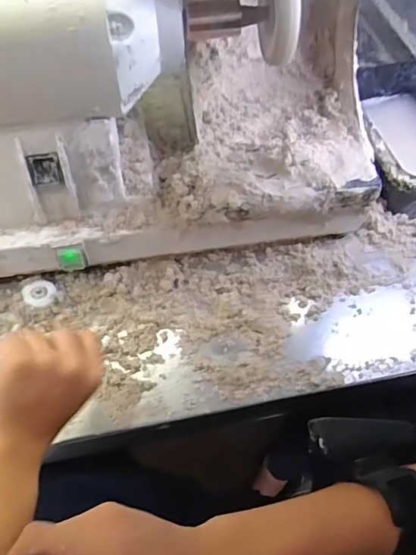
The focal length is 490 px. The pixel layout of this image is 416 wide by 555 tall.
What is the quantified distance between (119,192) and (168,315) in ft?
0.409

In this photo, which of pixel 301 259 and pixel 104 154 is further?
pixel 301 259

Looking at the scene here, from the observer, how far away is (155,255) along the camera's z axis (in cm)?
54.2

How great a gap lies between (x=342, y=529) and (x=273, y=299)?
0.265m

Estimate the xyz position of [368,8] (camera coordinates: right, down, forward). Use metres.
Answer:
(0.250, -0.407, 0.841)

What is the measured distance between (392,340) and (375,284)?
2.74 inches

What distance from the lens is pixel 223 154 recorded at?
521 millimetres

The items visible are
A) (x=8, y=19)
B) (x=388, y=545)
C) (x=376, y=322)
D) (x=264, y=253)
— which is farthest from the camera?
(x=264, y=253)

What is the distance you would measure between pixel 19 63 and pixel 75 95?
1.75 inches

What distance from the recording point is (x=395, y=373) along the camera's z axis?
1.549 feet

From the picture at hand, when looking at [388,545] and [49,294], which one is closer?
[388,545]

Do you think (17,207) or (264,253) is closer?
(17,207)

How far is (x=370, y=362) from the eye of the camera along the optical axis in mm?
480

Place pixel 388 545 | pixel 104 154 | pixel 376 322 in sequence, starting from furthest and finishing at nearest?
pixel 376 322 → pixel 104 154 → pixel 388 545

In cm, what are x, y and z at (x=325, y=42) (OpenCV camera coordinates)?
(12.6, -24.5, 57.4)

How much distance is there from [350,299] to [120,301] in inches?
9.48

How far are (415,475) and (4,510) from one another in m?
0.266

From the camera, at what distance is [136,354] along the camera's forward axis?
0.478 meters

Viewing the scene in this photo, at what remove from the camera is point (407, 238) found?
572 millimetres

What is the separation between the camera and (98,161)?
1.520 ft

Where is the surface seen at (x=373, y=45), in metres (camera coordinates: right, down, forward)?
(0.254, -0.348, 0.822)

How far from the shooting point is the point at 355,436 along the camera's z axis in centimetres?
33.4

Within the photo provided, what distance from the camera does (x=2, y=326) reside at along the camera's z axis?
0.497 metres
